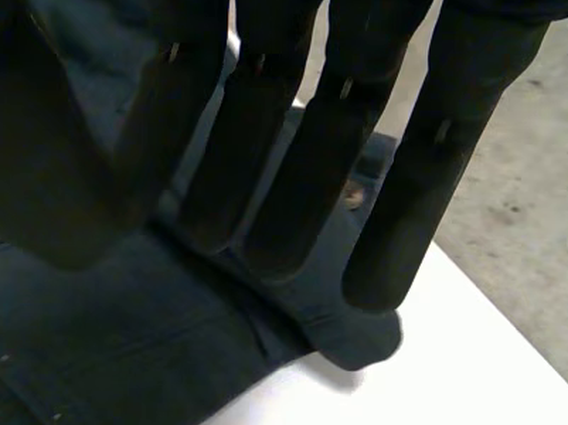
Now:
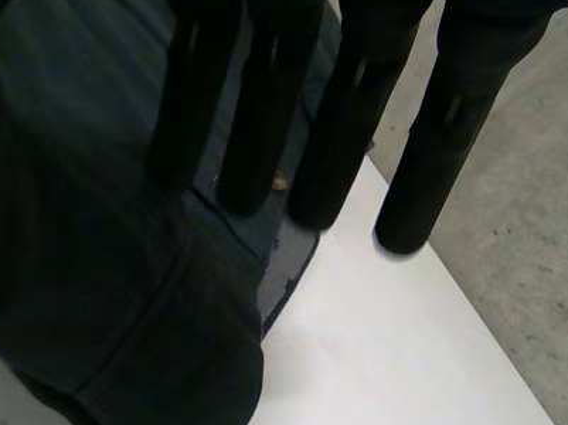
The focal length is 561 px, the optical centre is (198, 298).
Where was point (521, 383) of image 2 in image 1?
[469, 284]
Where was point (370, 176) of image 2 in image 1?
hidden
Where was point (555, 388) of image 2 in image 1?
[498, 283]
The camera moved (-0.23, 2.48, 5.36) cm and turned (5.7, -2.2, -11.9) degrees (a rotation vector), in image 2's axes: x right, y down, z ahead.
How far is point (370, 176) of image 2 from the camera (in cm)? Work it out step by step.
In image 1: hidden, so can't triangulate
Depth by eye ≈ 56.0 cm
